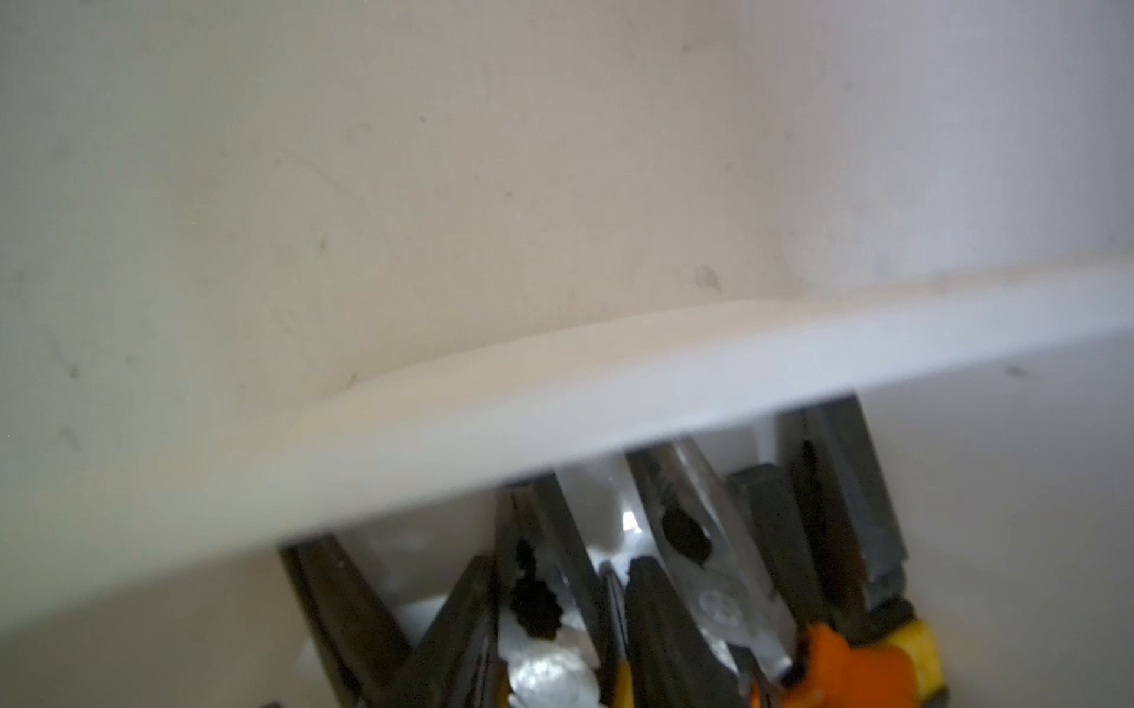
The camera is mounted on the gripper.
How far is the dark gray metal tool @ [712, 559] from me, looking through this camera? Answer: 8.1 cm
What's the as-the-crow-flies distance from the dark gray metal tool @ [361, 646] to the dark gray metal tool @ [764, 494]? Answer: 9.2 cm
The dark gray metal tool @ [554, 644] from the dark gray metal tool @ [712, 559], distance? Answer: 3.6 cm
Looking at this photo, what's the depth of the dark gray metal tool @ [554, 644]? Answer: 8.1 cm
